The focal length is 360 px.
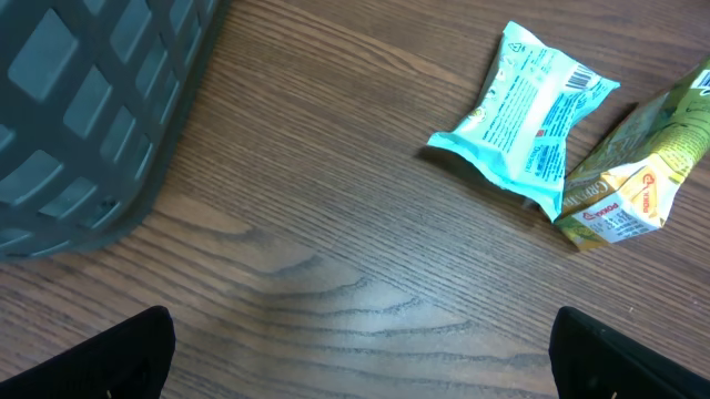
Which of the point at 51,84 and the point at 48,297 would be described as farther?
the point at 48,297

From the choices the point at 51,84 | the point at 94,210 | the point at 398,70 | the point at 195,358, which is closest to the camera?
the point at 51,84

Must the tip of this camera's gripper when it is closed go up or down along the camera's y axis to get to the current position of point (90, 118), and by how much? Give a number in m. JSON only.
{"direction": "up", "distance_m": 0.062}

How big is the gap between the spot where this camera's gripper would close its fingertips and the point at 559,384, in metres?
0.050

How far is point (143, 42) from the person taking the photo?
5.51 inches

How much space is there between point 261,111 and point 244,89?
0.068 ft

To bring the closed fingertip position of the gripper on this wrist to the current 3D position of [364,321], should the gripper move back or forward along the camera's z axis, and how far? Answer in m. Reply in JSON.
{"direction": "forward", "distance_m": 0.102}

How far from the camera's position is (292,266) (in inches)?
8.01

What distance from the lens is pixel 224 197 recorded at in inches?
8.41

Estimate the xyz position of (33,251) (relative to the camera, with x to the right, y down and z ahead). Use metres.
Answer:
(-0.124, 0.019, 0.137)

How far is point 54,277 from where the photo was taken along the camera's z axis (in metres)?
0.191

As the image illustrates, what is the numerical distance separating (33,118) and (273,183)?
0.128 metres

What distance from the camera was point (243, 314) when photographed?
0.633 feet

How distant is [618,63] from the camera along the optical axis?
0.278m

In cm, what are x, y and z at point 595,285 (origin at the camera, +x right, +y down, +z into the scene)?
(14.4, 5.1, 21.6)

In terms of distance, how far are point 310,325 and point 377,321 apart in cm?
3.7

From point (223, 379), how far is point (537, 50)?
0.279 meters

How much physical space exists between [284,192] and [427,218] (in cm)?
8.8

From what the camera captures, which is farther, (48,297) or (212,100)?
(212,100)

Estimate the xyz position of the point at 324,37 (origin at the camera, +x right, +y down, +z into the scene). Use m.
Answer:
(-0.024, -0.119, 0.260)

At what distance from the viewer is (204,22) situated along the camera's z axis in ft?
0.646

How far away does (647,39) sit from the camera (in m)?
0.290

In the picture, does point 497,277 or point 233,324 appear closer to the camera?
point 233,324

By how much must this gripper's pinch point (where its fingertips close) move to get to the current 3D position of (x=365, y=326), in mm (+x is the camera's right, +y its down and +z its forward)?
(6, 35, 101)

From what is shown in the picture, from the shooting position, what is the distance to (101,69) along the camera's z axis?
0.392 ft

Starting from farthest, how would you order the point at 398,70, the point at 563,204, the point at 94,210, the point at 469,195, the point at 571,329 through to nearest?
the point at 398,70 → the point at 469,195 → the point at 563,204 → the point at 94,210 → the point at 571,329

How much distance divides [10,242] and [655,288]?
0.318 m
